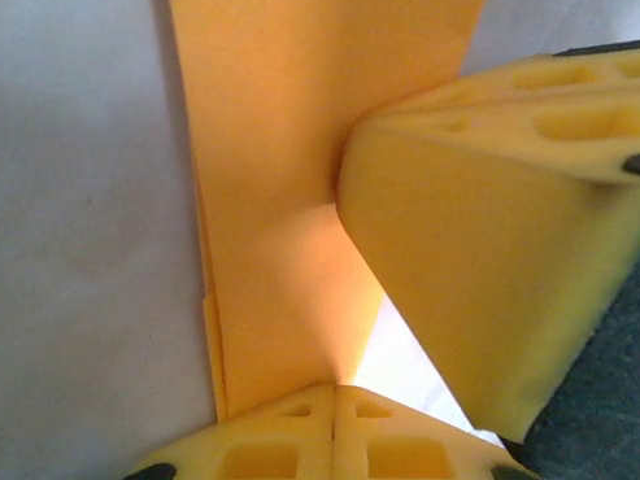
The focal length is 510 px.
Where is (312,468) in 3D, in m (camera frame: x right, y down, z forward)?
(-0.001, 0.029, 0.064)

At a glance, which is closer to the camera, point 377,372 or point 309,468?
point 309,468

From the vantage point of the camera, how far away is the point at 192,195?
0.195ft

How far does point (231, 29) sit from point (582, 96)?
0.041 meters

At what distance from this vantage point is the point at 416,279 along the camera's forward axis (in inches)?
2.43

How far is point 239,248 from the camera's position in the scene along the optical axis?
0.216 ft

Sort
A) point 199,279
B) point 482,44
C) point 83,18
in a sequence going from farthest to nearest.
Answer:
1. point 482,44
2. point 199,279
3. point 83,18

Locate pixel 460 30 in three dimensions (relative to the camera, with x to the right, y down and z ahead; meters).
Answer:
(0.022, -0.033, 0.079)

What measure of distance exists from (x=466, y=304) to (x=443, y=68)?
4.2 cm

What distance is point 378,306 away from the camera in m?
0.093

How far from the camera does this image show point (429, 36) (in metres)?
0.074

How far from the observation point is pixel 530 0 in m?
0.092

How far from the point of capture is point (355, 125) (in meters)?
0.071

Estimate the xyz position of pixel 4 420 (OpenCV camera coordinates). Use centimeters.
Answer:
(-3.3, 1.9, 5.4)

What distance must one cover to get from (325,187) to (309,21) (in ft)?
0.073

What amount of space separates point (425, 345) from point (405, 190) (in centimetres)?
1.9

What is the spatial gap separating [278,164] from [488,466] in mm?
46

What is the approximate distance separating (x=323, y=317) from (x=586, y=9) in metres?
0.088

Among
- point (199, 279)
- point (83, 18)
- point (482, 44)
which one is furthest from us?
point (482, 44)

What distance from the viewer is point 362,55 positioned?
0.067m

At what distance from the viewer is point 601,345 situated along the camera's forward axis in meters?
0.047

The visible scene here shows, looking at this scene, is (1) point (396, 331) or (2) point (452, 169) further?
(1) point (396, 331)

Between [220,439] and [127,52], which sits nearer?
[127,52]
